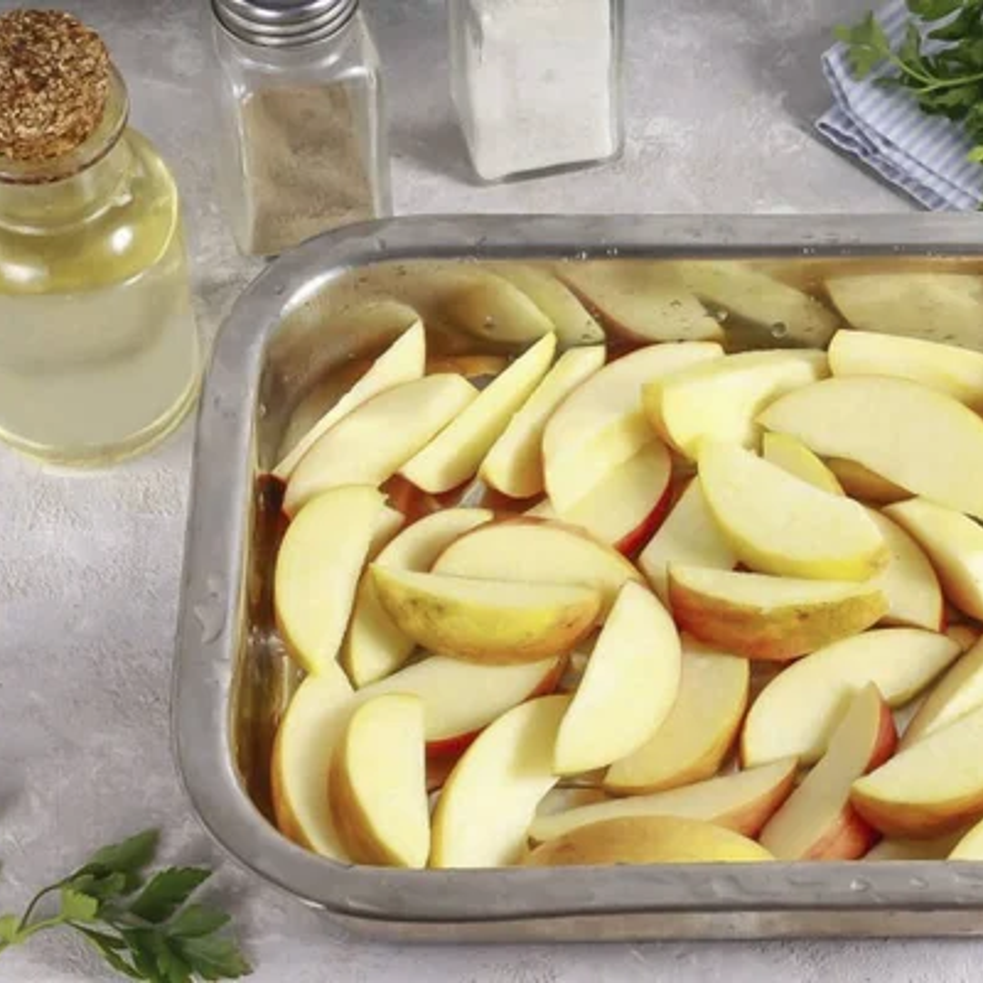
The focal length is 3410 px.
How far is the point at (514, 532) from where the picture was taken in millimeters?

937mm

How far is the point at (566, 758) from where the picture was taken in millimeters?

900mm

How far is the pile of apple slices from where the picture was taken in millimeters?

919mm

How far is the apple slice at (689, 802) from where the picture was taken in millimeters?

900mm

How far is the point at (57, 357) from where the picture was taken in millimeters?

975mm

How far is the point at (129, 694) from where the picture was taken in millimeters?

963mm

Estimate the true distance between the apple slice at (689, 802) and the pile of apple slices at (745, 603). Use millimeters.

57mm

